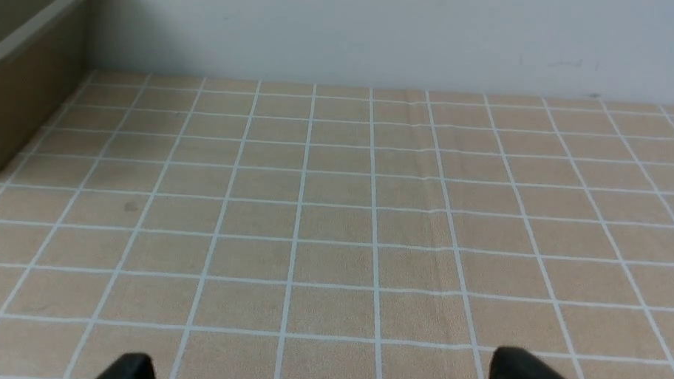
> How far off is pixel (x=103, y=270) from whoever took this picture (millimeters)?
Approx. 367 mm.
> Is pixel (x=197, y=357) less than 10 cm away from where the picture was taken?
No.
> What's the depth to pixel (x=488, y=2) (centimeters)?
Approx. 55.7 cm.
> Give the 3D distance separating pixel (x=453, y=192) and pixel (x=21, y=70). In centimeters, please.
Approx. 29.3 cm.
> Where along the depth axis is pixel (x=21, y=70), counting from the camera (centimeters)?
Approx. 42.6 cm.
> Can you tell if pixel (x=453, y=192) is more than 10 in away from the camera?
Yes.
